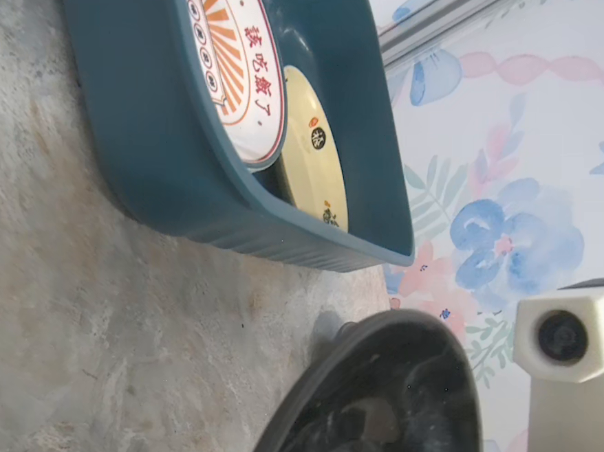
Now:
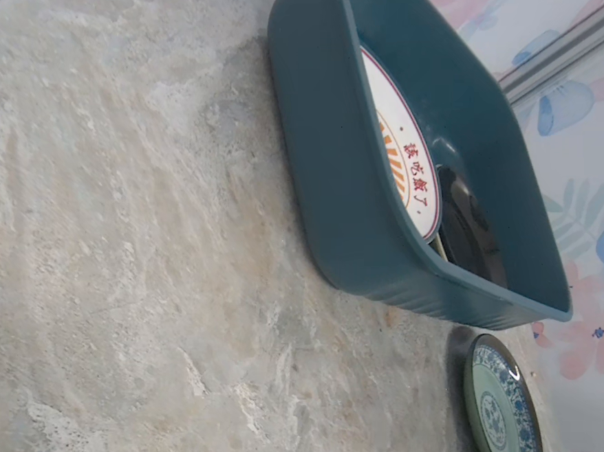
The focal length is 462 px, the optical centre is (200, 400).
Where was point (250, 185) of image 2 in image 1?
[72, 129]
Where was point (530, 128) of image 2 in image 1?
[402, 94]
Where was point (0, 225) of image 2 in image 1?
out of view
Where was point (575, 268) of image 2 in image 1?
[431, 248]
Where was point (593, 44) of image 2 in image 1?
[466, 15]
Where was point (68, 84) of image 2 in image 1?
out of view
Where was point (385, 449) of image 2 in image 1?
out of view
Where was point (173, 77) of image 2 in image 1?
out of view
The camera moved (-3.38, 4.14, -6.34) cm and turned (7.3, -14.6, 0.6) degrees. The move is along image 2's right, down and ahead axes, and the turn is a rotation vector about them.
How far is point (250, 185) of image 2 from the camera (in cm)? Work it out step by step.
Same point in image 1: (72, 129)
Lens distortion: small, but non-square pixels can throw off triangulation
Estimated depth ≈ 29.0 cm
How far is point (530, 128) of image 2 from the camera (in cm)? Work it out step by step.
Same point in image 1: (402, 94)
Lens distortion: small, but non-square pixels can throw off triangulation
Estimated depth ≈ 64.2 cm
